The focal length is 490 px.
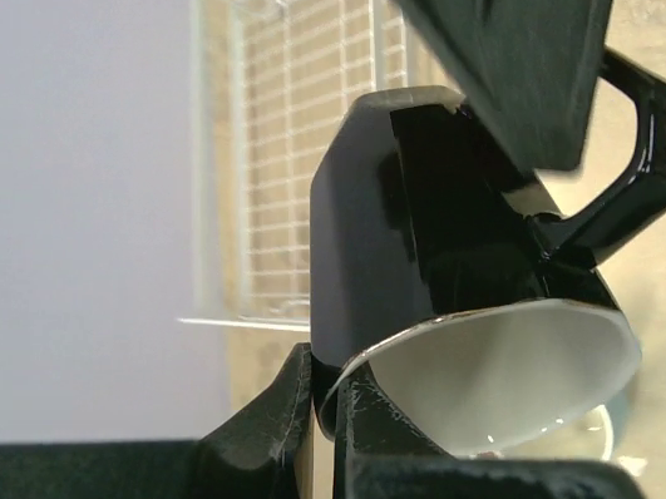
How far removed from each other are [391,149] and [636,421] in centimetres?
34.6

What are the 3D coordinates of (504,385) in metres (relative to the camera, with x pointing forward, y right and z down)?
(0.160, 0.058, 0.046)

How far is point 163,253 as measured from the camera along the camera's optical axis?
2.228 ft

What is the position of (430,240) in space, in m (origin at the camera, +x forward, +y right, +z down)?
(0.118, 0.024, -0.002)

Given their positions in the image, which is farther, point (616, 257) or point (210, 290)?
point (210, 290)

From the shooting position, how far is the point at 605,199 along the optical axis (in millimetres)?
95

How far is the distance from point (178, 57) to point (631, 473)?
0.76 meters

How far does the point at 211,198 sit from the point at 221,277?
4.74 inches

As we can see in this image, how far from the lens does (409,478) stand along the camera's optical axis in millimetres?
31

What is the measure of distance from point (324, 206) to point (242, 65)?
2.011ft

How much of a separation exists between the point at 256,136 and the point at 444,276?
605 mm

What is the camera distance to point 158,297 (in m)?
0.66

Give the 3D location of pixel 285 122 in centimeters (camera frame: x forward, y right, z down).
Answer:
(64.1, -6.1, -16.3)

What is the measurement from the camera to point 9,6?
59.0cm

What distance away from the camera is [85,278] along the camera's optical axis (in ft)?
1.97

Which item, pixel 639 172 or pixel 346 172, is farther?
pixel 346 172

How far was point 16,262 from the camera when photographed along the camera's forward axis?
0.55m

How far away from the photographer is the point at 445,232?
4.68 inches

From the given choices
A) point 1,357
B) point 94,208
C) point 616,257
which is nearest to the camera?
point 616,257

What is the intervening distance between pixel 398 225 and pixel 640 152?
56mm

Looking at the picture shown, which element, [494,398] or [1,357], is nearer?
[494,398]

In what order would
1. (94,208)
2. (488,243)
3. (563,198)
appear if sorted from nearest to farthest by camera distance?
(488,243) < (563,198) < (94,208)

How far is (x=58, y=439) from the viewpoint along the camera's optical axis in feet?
1.80
